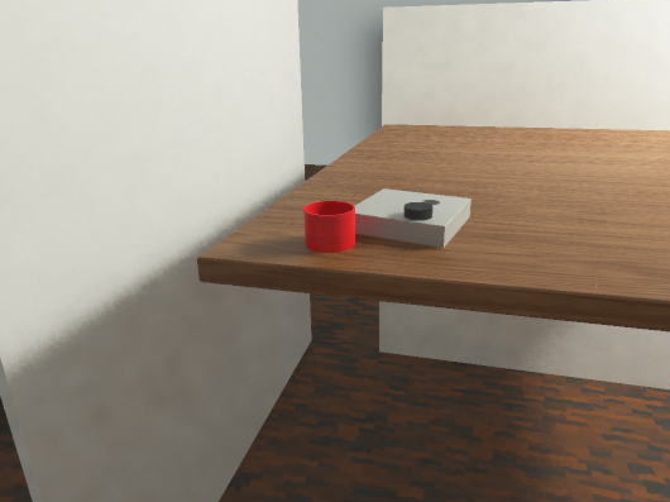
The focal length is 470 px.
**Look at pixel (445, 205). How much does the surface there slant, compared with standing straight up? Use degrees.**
89

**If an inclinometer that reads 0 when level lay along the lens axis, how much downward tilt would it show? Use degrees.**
22

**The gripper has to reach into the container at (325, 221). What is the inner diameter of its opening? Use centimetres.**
5.4

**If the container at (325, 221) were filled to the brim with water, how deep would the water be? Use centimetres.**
3.7

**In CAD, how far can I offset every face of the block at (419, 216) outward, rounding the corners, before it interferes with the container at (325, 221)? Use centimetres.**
1.3

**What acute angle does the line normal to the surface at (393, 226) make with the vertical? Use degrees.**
89

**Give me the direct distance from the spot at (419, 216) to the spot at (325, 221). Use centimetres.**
10.9

